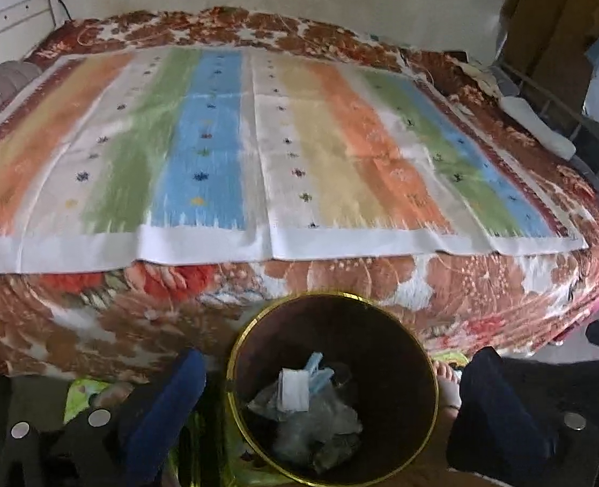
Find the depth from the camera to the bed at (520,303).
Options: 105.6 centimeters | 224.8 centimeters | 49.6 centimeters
49.6 centimeters
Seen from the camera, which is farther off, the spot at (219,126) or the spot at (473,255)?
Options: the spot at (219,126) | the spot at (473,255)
the spot at (219,126)
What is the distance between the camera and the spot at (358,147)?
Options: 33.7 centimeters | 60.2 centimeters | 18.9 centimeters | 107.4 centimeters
60.2 centimeters
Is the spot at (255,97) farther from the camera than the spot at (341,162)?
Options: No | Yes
Yes
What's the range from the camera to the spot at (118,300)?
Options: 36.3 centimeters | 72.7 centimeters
36.3 centimeters
